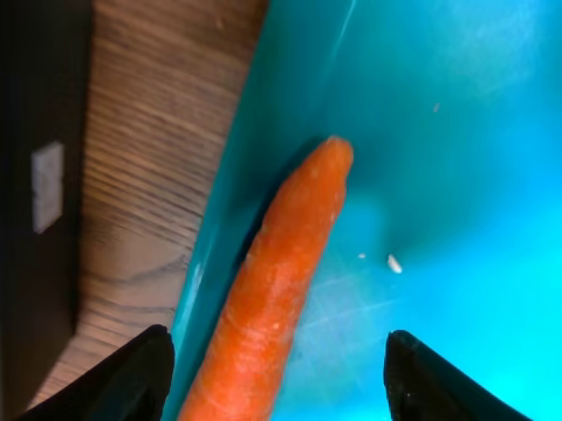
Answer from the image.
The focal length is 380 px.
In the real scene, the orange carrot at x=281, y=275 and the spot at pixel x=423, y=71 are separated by 0.06m, point to point.
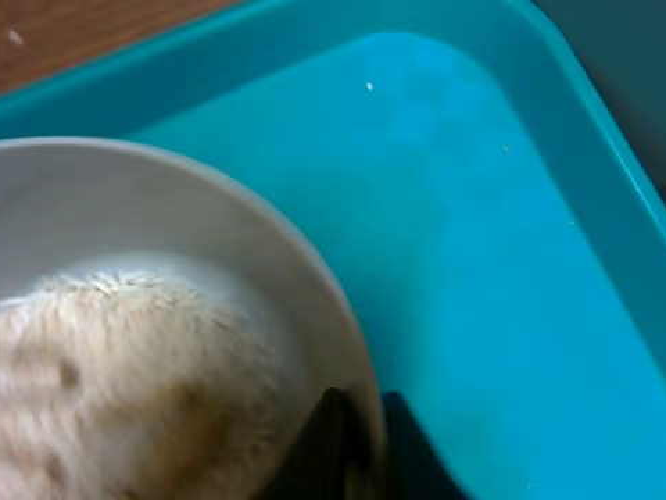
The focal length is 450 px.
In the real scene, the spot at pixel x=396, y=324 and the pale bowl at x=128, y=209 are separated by 0.07m, point to point.
